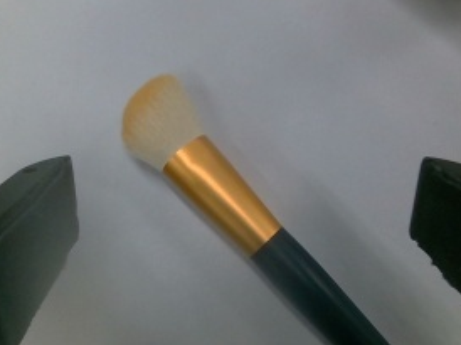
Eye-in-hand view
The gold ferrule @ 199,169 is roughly 2 cm across.
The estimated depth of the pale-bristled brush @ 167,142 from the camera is 14 cm.
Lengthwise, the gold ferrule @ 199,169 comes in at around 5 cm.
